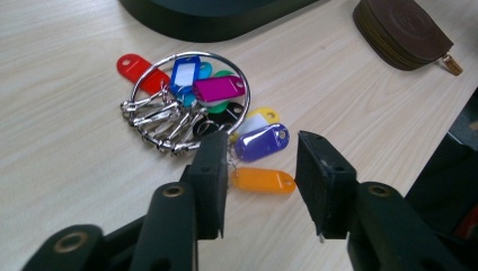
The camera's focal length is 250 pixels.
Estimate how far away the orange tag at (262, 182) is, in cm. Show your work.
Actual span ≈ 1.7 cm
Edge pixels: (261, 192), (264, 169)
Span in pixels = sqrt((264 - 261)^2 + (192 - 169)^2) = 23 px
Distance from the camera = focal length * actual span / span in pixels = 250 * 1.7 / 23 = 18.5 cm
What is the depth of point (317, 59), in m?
0.250
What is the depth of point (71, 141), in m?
0.161
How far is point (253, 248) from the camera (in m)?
0.160
